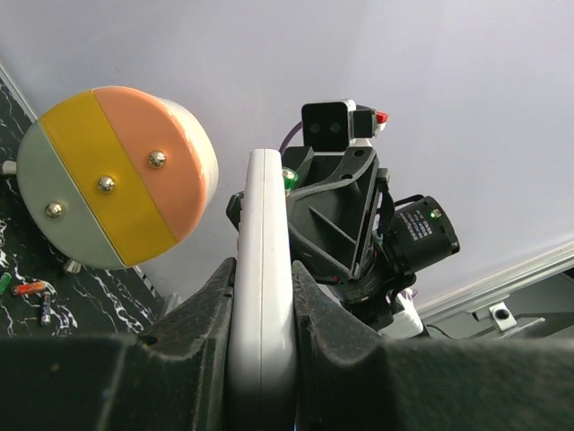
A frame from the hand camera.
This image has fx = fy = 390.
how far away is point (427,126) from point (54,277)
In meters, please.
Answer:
0.68m
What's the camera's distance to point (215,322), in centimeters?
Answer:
9cm
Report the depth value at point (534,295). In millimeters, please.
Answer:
3586mm
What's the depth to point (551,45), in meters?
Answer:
0.71m
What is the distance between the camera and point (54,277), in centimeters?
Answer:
51cm
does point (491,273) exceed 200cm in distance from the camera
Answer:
no
